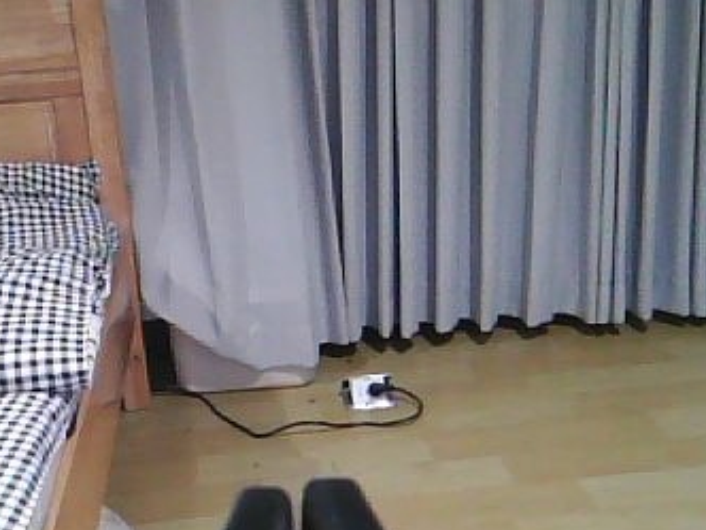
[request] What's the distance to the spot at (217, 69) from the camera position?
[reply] Around 2.38 m
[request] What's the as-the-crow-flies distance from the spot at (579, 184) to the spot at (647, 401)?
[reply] Around 0.60 m
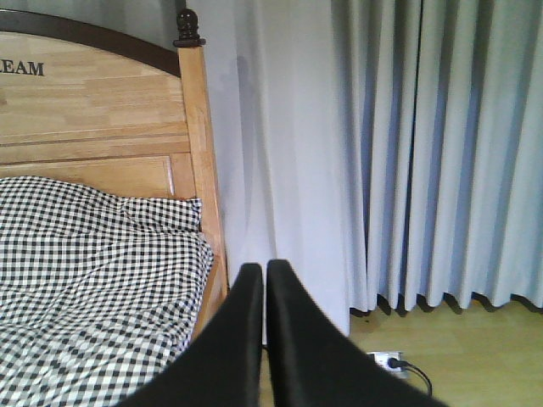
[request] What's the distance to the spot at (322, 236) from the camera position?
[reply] Around 1.39 m
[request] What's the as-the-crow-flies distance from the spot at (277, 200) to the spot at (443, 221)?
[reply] Around 0.63 m
